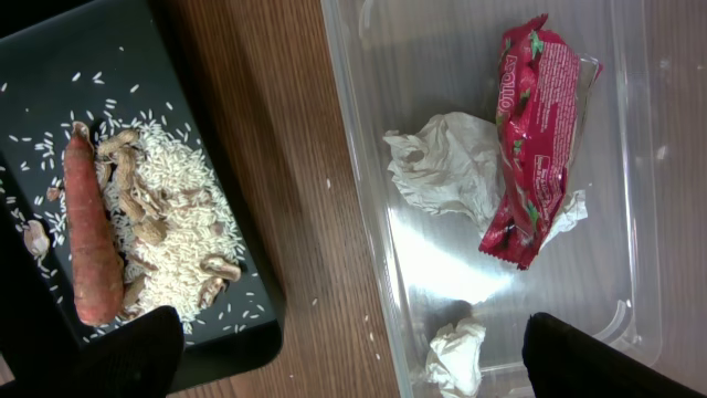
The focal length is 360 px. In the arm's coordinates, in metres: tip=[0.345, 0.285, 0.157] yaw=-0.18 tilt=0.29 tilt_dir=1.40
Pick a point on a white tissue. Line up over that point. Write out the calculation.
White tissue: at (453, 370)
Going straight down, the gripper lands at: (354, 209)
Error right in the picture: about 0.068 m
Error up in the picture: about -0.104 m
Picture right, in the arm's axes = (cos(yaw), sin(yaw)) = (cos(-0.18), sin(-0.18)) = (0.984, -0.179)
Picture up, in the arm's axes = (-sin(yaw), cos(yaw)) = (0.179, 0.984)
Move = error right * picture right + error up * picture up = 0.068 * (0.984, -0.179) + (-0.104) * (0.179, 0.984) = (0.048, -0.115) m
Target = tip + move = (0.345, 0.285) + (0.048, -0.115) = (0.393, 0.170) m
Length of the move = sqrt(0.048^2 + (-0.115)^2) = 0.125 m
Already lined up (within 0.02 m)? 0.125 >= 0.02, so no
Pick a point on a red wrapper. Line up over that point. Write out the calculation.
Red wrapper: at (541, 72)
Going straight down, the gripper lands at: (354, 209)
Error right in the picture: about 0.101 m
Error up in the picture: about 0.087 m
Picture right, in the arm's axes = (cos(yaw), sin(yaw)) = (cos(-0.18), sin(-0.18)) = (0.984, -0.179)
Picture up, in the arm's axes = (-sin(yaw), cos(yaw)) = (0.179, 0.984)
Move = error right * picture right + error up * picture up = 0.101 * (0.984, -0.179) + 0.087 * (0.179, 0.984) = (0.115, 0.068) m
Target = tip + move = (0.345, 0.285) + (0.115, 0.068) = (0.460, 0.353) m
Length of the move = sqrt(0.115^2 + 0.068^2) = 0.134 m
Already lined up (within 0.02 m)? 0.134 >= 0.02, so no
